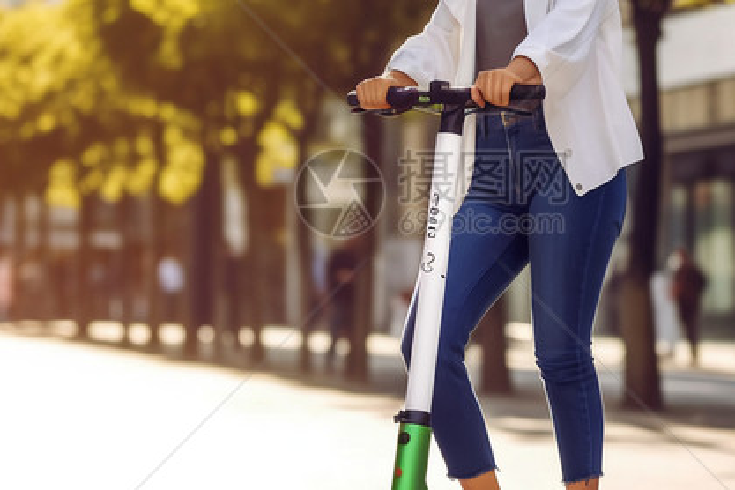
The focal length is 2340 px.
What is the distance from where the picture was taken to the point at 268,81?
2966 centimetres

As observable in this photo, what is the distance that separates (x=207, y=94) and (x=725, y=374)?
26.7 feet

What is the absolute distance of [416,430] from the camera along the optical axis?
5545mm

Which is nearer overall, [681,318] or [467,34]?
[467,34]

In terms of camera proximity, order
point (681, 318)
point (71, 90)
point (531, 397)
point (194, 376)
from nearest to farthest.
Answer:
point (531, 397), point (194, 376), point (681, 318), point (71, 90)

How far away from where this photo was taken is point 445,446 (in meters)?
5.75

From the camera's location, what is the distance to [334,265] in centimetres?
3263

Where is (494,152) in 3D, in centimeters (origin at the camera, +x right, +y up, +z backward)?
(31, 23, -572)

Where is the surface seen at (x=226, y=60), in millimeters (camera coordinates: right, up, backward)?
(-1754, 2292, -29142)

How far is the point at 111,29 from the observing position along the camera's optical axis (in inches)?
1298

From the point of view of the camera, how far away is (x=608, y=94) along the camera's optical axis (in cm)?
580

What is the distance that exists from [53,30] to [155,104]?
224 inches

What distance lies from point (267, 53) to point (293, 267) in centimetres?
2805

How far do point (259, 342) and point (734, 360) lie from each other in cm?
672

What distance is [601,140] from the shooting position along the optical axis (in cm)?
576

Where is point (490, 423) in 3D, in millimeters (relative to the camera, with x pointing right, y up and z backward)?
(887, -1286, -16842)

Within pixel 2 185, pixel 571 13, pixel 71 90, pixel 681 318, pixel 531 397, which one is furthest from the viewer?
pixel 2 185

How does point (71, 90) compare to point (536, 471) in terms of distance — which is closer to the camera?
point (536, 471)

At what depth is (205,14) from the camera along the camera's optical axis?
2662cm

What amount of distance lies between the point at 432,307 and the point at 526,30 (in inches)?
30.1

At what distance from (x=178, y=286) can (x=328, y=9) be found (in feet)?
72.9

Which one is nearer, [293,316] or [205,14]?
[205,14]

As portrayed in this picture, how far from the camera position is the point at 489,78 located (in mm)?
5316
